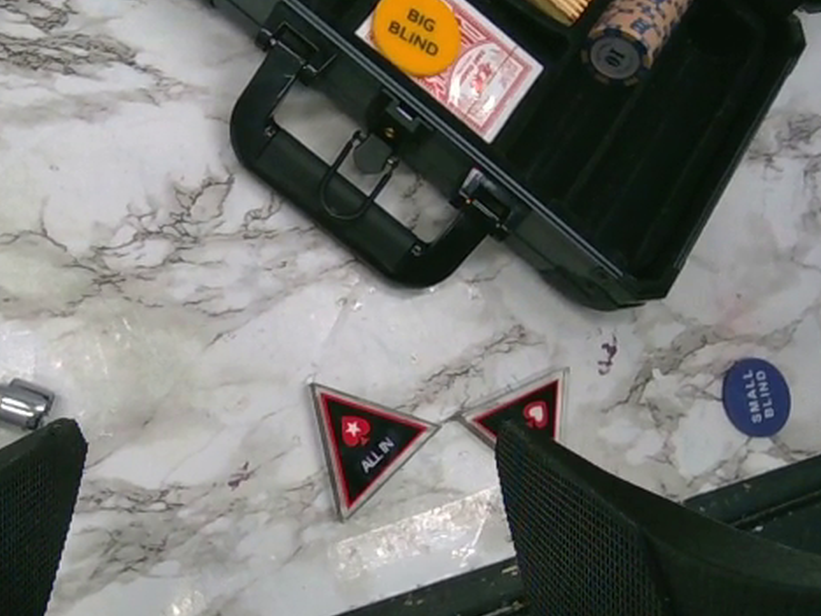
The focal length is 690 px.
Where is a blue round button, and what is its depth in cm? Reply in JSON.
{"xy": [756, 392], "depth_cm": 41.1}
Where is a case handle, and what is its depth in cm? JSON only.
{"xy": [351, 214], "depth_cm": 34.0}
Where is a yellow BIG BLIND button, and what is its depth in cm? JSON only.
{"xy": [416, 32], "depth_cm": 35.5}
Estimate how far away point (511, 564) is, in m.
0.361
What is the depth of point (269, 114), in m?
0.337
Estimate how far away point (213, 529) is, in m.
0.325
